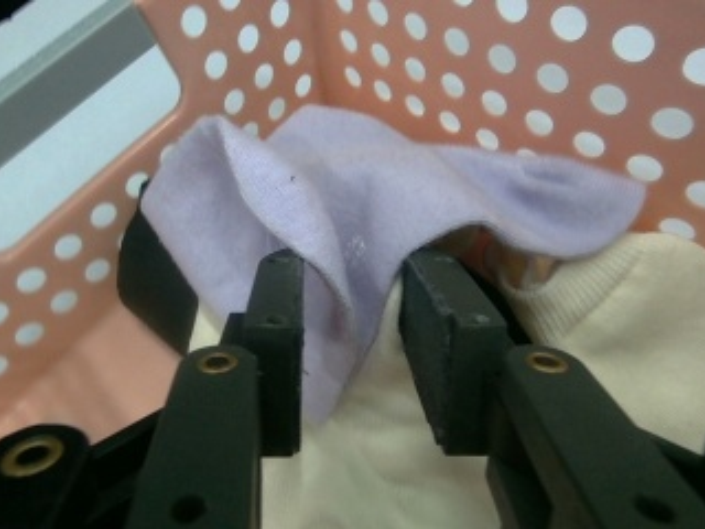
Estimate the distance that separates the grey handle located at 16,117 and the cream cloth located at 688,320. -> 175 mm.
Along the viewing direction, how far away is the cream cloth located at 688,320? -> 119 mm.
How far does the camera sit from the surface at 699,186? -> 123 mm.
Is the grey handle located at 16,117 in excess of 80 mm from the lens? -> Yes.
